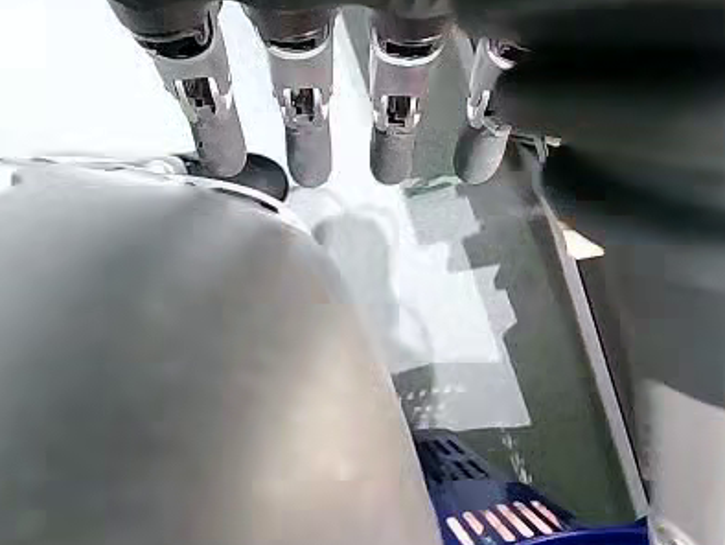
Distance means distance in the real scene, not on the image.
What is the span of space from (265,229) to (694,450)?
0.10 meters

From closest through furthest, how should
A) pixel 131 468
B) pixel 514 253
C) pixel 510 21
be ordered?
pixel 510 21
pixel 131 468
pixel 514 253

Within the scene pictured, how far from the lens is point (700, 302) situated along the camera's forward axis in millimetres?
61

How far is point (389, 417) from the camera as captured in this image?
5.64 inches

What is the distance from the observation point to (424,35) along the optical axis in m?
0.14

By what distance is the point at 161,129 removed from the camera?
667mm

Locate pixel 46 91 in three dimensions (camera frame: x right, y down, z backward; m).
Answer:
(-0.341, -0.195, -0.633)

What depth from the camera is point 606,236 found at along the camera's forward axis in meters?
0.06

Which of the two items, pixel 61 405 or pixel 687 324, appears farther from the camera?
pixel 61 405

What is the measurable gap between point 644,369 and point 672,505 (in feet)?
0.08

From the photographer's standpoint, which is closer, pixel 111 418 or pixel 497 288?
pixel 111 418

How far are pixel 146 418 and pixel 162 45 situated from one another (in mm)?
70

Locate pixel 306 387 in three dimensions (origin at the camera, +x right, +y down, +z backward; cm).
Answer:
(-1.2, 2.4, -11.8)

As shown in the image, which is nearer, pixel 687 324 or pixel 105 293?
pixel 687 324

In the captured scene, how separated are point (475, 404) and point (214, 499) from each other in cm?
63.6

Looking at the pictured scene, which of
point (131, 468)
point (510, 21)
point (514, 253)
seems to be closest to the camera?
point (510, 21)

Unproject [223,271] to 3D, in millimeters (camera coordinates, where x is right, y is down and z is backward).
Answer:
(-30, 0, -123)

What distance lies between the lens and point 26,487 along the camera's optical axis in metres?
0.09

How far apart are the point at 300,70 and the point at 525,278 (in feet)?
1.67

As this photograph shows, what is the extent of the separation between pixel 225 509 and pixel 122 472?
0.72 inches

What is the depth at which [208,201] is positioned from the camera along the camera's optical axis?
147 mm

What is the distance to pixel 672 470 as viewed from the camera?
0.257 feet

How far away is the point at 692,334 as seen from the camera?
0.07 meters
